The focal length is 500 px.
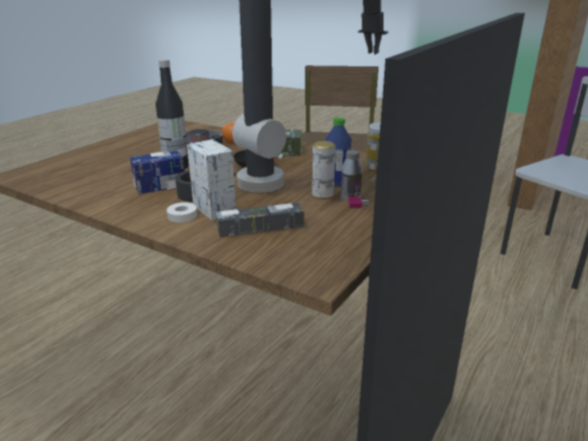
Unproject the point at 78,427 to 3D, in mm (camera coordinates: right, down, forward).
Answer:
(-718, 688, 1625)

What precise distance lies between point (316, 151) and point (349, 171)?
0.09 meters

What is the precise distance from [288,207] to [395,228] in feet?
1.25

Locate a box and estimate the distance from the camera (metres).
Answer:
(156, 171), 1.271 metres

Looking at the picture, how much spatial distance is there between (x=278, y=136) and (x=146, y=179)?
355mm

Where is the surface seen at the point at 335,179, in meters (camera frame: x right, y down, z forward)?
(0.107, -0.107, 1.301)

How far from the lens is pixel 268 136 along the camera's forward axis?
1223 millimetres

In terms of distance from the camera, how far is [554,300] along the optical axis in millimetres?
2277

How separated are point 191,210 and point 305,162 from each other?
0.46 meters

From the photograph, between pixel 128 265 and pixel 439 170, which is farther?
pixel 128 265

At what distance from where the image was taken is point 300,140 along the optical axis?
1.51 m

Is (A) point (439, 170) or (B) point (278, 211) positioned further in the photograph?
(B) point (278, 211)

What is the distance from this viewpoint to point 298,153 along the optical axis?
1533 millimetres

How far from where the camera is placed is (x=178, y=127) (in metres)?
1.38

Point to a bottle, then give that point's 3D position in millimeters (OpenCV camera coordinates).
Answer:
(171,115), at (-337, -289, 1359)

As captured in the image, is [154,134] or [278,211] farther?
[154,134]

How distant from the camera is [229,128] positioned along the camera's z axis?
161.7cm

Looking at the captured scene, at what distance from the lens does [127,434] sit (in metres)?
1.60

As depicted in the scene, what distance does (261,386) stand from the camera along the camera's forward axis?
179.5cm
